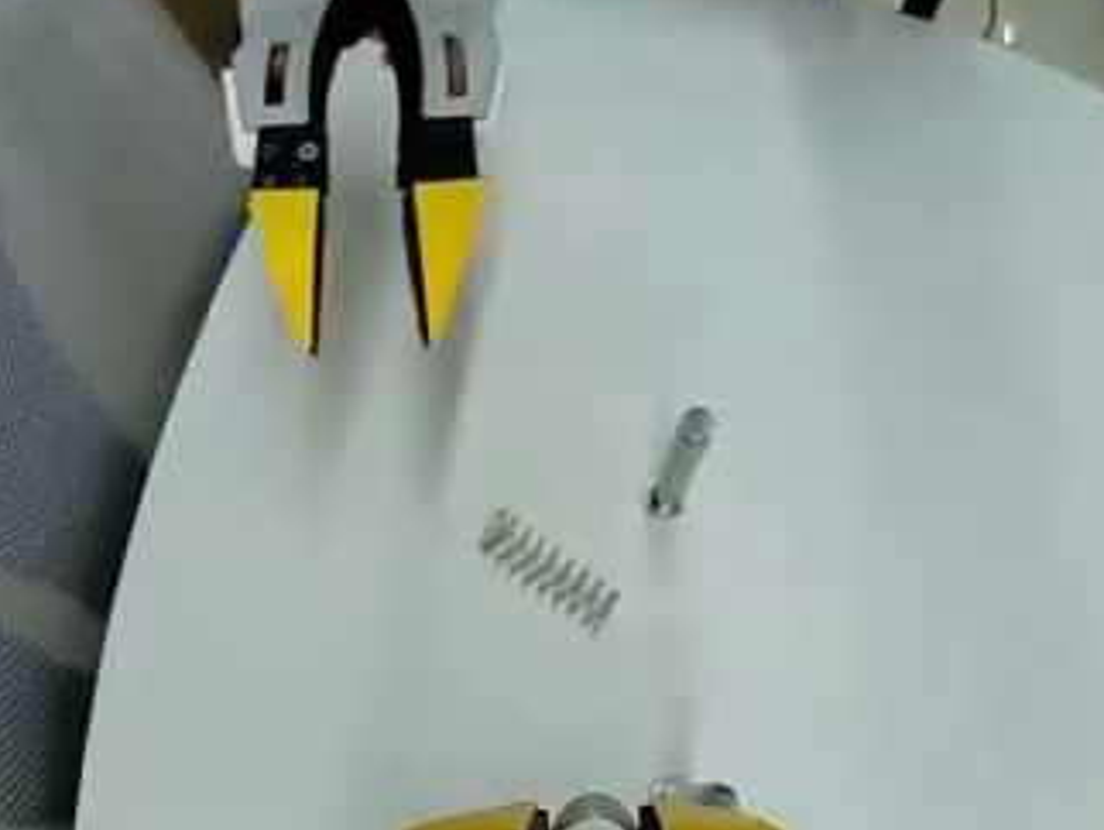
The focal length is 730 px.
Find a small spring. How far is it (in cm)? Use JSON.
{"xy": [550, 574], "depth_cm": 25.1}
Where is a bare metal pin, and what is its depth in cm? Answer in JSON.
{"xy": [694, 433], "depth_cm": 21.4}
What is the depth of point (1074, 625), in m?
0.256
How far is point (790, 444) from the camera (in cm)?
28.1
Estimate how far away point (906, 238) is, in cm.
34.1
